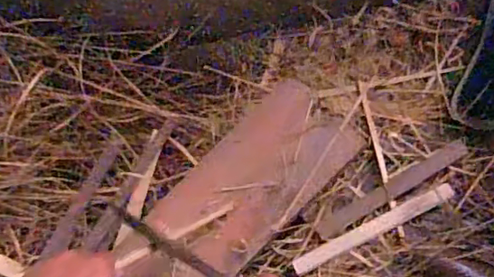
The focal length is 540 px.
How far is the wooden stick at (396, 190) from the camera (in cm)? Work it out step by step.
Opposite edges: (317, 233), (464, 144)
True size ~ 21.9 cm
Size in the image = sqrt((464 - 317)**2 + (233 - 144)**2) = 172 px
Distance from the camera = focal length * true size / size in the image = 540 * 21.9 / 172 = 68.8 cm
